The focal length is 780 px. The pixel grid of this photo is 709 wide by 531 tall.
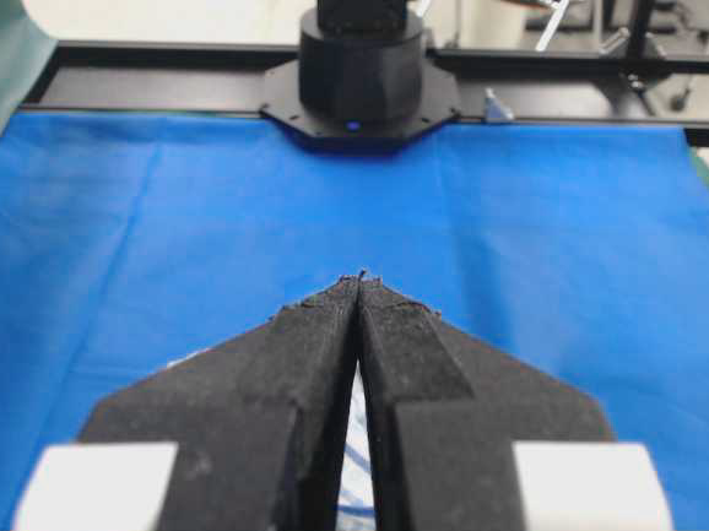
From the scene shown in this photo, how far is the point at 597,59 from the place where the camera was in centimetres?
91.8

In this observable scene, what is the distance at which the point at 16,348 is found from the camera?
542 mm

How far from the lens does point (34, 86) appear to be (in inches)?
33.04

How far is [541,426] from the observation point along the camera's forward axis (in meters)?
0.088

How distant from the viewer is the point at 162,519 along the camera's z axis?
0.075 meters

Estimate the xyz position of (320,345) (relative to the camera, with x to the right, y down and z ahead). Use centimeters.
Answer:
(-0.5, 1.2, 11.7)

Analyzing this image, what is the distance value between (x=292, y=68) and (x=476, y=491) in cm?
81.7

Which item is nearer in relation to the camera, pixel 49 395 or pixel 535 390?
pixel 535 390

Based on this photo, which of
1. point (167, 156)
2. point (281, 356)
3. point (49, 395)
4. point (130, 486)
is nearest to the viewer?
point (130, 486)

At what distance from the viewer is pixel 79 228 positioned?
2.170ft

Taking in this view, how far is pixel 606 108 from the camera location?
2.769 ft

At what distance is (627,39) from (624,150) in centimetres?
21.2

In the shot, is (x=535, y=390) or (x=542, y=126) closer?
(x=535, y=390)

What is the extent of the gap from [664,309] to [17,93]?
24.36 inches

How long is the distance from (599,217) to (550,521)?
652mm

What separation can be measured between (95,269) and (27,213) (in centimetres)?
10.8

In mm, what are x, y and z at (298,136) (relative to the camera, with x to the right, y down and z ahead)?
(-55, -128, 777)

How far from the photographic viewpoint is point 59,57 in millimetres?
907

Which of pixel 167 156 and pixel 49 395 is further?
pixel 167 156

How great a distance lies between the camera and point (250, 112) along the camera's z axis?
2.661 feet

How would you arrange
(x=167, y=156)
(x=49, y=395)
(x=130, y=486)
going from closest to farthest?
(x=130, y=486)
(x=49, y=395)
(x=167, y=156)

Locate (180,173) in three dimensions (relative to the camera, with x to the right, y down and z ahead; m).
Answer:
(-0.163, -0.086, 0.731)

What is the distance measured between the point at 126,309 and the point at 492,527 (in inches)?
20.91
